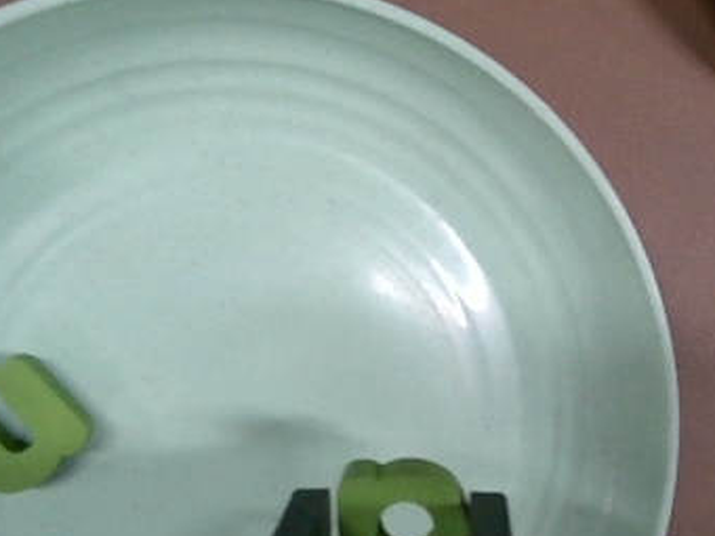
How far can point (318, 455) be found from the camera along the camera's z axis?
19.3cm

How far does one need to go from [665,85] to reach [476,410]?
0.330ft

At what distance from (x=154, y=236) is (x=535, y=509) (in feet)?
0.37

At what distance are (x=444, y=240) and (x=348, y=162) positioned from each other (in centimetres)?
3.0

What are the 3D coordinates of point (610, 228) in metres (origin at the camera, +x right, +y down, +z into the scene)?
(0.058, -0.009, 0.181)

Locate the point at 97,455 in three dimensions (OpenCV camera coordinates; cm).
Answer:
(-5.6, 4.1, 18.5)

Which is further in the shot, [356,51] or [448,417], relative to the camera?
[448,417]

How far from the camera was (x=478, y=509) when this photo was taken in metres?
0.15

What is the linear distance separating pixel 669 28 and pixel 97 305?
0.524ft

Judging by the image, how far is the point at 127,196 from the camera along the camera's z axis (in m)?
0.18

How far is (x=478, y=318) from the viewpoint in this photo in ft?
0.65

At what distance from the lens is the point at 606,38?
0.679ft

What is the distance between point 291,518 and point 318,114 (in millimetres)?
88

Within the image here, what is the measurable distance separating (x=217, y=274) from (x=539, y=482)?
0.305ft

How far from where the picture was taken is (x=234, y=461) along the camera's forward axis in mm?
190

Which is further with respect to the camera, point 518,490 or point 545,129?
point 518,490

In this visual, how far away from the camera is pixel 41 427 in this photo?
0.18 metres

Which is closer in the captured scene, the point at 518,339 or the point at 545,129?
the point at 545,129

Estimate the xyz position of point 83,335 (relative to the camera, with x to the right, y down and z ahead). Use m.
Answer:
(-0.059, 0.015, 0.184)

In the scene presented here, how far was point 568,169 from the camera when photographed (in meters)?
0.18

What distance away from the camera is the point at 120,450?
186mm
